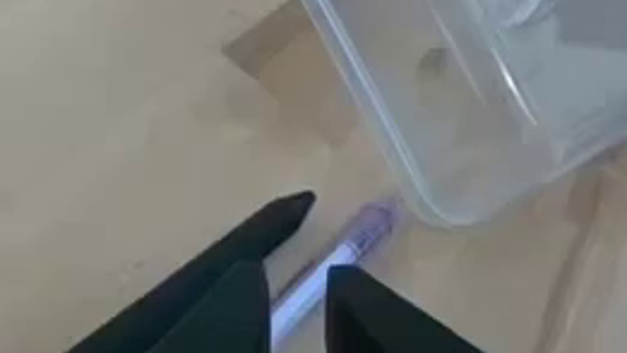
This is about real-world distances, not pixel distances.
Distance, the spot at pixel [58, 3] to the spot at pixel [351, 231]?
4.0 in
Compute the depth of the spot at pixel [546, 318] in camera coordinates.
8.9 in
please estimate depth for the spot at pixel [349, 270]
4.2 in
